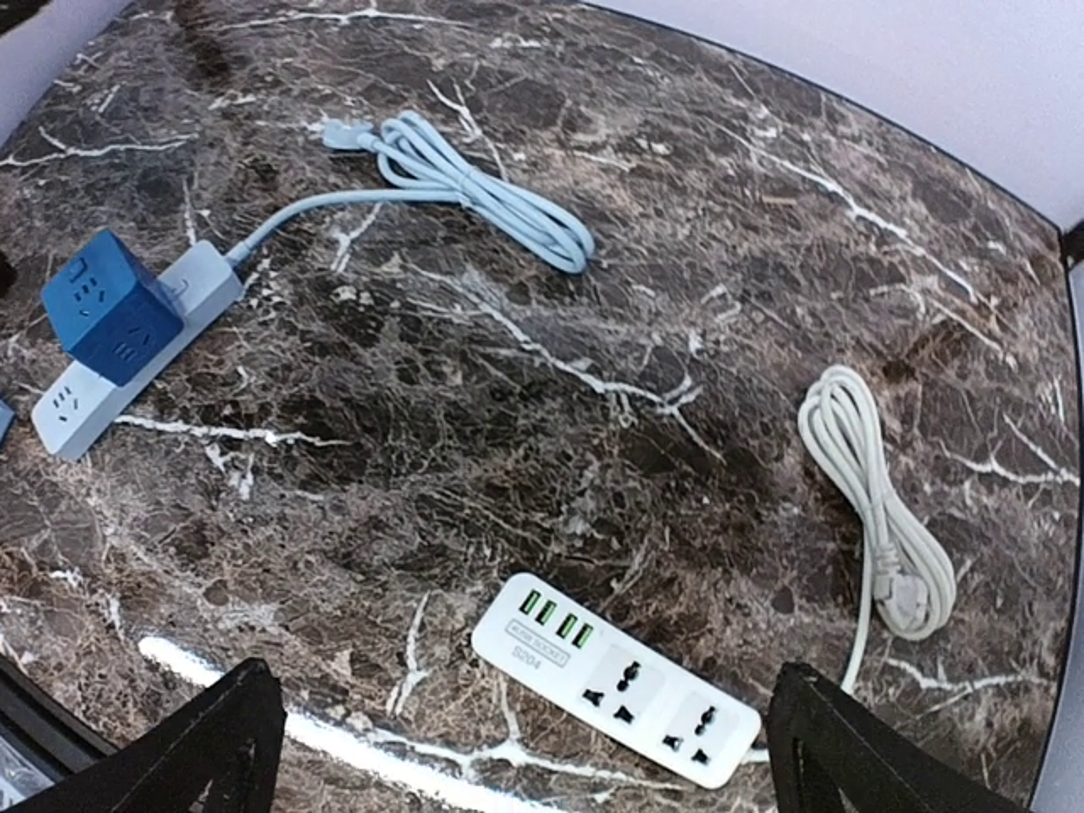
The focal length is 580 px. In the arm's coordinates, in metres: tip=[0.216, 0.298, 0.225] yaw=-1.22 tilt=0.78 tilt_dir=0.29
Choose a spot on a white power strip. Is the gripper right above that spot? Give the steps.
White power strip: pixel (539, 636)
Spot straight below the gripper: (506, 637)
Offset right in the picture ~ 0.016 m
Offset up in the picture ~ 0.000 m
Picture right, in the arm's axes = (cos(yaw), sin(yaw)) = (cos(-1.22), sin(-1.22)) = (0.344, -0.939)
Picture up, in the arm's axes = (-sin(yaw), cos(yaw)) = (0.939, 0.344)
Move = offset right * picture right + offset up * picture up = 0.016 * (0.344, -0.939) + 0.000 * (0.939, 0.344) = (0.006, -0.015) m
Goal = tip + move = (0.216, 0.298) + (0.006, -0.015) = (0.222, 0.283) m
Distance to move = sqrt(0.006**2 + (-0.015)**2) = 0.016 m
Lined up (within 0.02 m)? 0.016 < 0.02, so yes
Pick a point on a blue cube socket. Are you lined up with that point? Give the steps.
Blue cube socket: pixel (110, 312)
Spot straight below the gripper: (506, 637)
Offset right in the picture ~ -0.215 m
Offset up in the picture ~ 0.149 m
Picture right, in the arm's axes = (cos(yaw), sin(yaw)) = (cos(-1.22), sin(-1.22)) = (0.344, -0.939)
Picture up, in the arm's axes = (-sin(yaw), cos(yaw)) = (0.939, 0.344)
Move = offset right * picture right + offset up * picture up = -0.215 * (0.344, -0.939) + 0.149 * (0.939, 0.344) = (0.066, 0.253) m
Goal = tip + move = (0.216, 0.298) + (0.066, 0.253) = (0.282, 0.551) m
Distance to move = sqrt(0.066**2 + 0.253**2) = 0.261 m
Lined up (within 0.02 m)? 0.261 >= 0.02, so no
